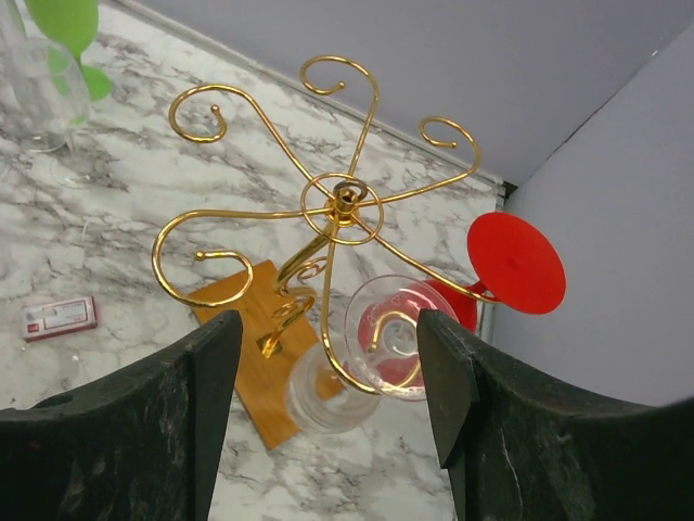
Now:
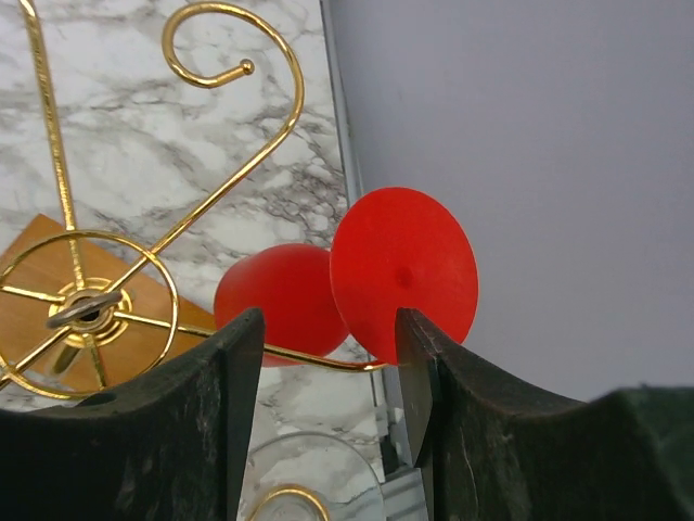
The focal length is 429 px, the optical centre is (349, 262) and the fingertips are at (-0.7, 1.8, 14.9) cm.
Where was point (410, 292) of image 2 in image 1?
[516, 272]
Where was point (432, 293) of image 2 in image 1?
[528, 277]
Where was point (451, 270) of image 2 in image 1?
[542, 263]
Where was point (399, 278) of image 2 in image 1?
[509, 263]
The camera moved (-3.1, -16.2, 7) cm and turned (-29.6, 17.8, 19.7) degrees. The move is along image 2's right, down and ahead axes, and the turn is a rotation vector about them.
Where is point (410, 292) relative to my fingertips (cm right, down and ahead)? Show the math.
Match in image 1: (516, 272)
Lens distortion: small
Without the rotation = (516, 272) rotated by (29.6, -17.8, -19.7) degrees = (341, 0)
Parallax in y = 0 − 292 = -292 px
Pixels from centre = 0 − 262 = -262 px
Depth = (focal length × move down − pixels from centre × move ahead) / parallax = (429 × (-16.2) − (-262) × 7) / (-292) = (-6949.8 − (-1834)) / (-292) = -5115.8 / (-292) = 17.5 cm
Right of the camera = (x − centre x) × depth / focal length = (410 − 349) × 17.5 / 429 = 2.5 cm
Down from the camera = (y − centre y) × depth / focal length = (292 − 262) × 17.5 / 429 = 1.2 cm
From the fingertips = (right, down, depth) − fingertips = (2.5, 1.2, 17.5) − (-0.7, 1.8, 14.9) = (3.2, -0.6, 2.6) cm
If I closed now, would that point be between the fingertips? no
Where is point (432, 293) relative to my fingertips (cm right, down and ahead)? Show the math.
Match in image 1: (528, 277)
Lens distortion: small
Without the rotation = (528, 277) rotated by (29.6, -17.8, -19.7) degrees = (354, 3)
Parallax in y = 3 − 293 = -290 px
Pixels from centre = 3 − 262 = -259 px
Depth = (focal length × move down − pixels from centre × move ahead) / parallax = (429 × (-16.2) − (-259) × 7) / (-290) = (-6949.8 − (-1813)) / (-290) = -5136.8 / (-290) = 17.7 cm
Right of the camera = (x − centre x) × depth / focal length = (432 − 349) × 17.7 / 429 = 3.4 cm
Down from the camera = (y − centre y) × depth / focal length = (293 − 262) × 17.7 / 429 = 1.3 cm
From the fingertips = (right, down, depth) − fingertips = (3.4, 1.3, 17.7) − (-0.7, 1.8, 14.9) = (4.1, -0.5, 2.8) cm
If I closed now, would that point be between the fingertips? no
